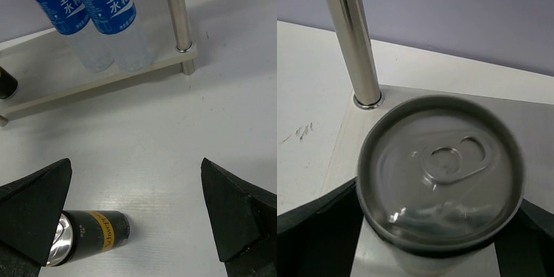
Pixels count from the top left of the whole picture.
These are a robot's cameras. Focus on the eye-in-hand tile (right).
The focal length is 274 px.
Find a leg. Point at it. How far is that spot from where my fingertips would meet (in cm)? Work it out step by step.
Where the fingertips would meet: pixel (426, 184), depth ≈ 14.9 cm
Leg: pixel (355, 45), depth ≈ 21.0 cm
Ahead = object depth - fingertip depth = 21.0 - 14.9 = 6.1 cm
Right of the fingertips ≈ -5.8 cm
Down from the fingertips ≈ -10.0 cm
Total distance = √(ahead² + right² + down²) = √(6.1² + (-5.8)² + (-10.0)²) = 13.1 cm
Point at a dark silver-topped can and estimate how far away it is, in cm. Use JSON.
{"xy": [440, 171], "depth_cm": 9.3}
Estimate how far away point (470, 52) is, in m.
0.393
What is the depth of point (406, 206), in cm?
9.0
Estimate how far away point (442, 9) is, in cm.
34.4
